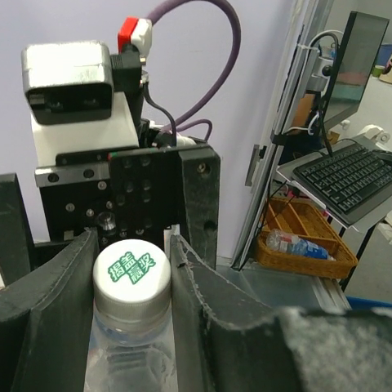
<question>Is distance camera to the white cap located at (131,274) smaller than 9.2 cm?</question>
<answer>no</answer>
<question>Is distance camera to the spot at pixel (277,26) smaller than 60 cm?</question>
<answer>no</answer>
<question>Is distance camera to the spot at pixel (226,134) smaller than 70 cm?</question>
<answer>no</answer>
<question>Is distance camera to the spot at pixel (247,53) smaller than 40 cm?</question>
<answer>no</answer>
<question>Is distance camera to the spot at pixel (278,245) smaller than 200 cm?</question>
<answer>yes</answer>
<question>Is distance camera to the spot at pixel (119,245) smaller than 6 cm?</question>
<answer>no</answer>
